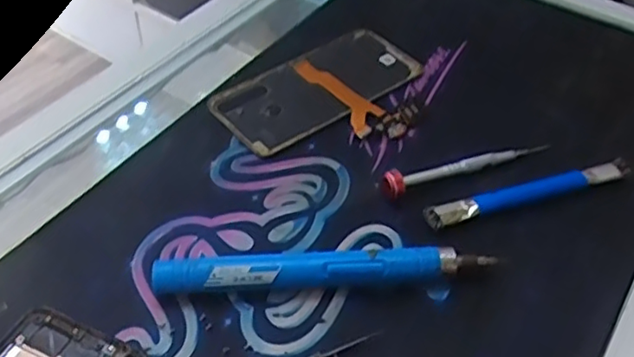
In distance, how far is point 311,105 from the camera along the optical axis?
0.454 m

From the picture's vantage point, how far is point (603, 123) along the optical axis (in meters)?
0.465

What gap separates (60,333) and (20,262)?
0.199 ft

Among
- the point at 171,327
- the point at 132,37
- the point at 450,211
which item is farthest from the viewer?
the point at 132,37

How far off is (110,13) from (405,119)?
1.982 m

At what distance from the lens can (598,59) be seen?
0.504 metres

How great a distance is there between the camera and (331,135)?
1.420 feet

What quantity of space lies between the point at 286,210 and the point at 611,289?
0.188m

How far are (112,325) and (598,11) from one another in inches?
18.46

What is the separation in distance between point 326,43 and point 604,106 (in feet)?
0.707

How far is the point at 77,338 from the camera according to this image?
32.5 centimetres

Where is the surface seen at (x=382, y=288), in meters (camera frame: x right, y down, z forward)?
(0.035, 0.059, 0.344)

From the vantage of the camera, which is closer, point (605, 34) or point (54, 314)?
point (54, 314)

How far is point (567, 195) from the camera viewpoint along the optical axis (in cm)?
39.0

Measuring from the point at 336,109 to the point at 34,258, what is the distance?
0.215 meters

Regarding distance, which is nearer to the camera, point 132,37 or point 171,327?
point 171,327

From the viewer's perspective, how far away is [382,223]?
1.246 ft

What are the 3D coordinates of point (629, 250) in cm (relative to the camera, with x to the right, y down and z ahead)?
(17.9, 4.2, 36.8)

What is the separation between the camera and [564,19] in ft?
1.789

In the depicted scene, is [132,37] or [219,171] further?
[132,37]

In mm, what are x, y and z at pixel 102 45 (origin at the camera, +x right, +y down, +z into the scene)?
(-778, -483, 2323)

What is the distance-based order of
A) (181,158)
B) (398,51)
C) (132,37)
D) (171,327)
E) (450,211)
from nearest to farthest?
(171,327)
(450,211)
(181,158)
(398,51)
(132,37)

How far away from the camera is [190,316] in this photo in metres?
0.337
